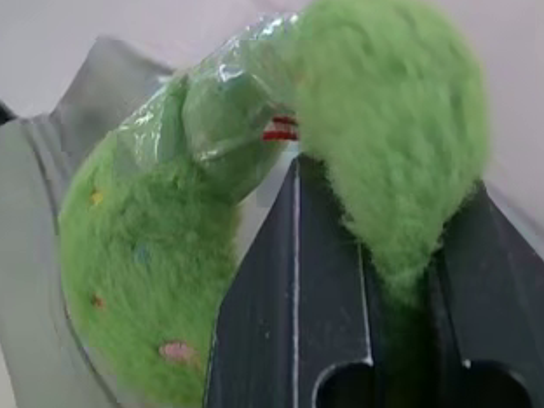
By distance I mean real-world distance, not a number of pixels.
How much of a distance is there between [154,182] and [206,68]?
0.069 ft

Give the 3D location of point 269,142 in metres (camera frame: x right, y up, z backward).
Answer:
(0.000, 0.010, -0.108)

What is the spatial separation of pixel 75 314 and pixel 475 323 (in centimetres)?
8.0

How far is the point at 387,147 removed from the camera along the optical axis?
6.6cm

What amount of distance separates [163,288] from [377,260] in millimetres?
53

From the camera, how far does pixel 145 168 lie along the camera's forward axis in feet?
0.362

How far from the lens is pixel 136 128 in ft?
0.382

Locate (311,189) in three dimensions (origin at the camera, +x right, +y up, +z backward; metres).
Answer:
(0.004, 0.002, -0.072)

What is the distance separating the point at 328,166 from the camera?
71 mm

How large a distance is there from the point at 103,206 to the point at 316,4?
0.054 metres

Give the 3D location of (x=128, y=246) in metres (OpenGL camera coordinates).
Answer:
(-0.023, -0.006, -0.111)

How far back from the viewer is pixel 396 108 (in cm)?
6.7

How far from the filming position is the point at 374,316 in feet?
0.197

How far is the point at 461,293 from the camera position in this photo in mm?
62

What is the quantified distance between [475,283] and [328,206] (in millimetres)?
16

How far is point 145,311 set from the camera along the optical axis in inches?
4.42

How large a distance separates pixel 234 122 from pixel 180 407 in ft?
0.156

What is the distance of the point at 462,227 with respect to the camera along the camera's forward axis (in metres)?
0.068
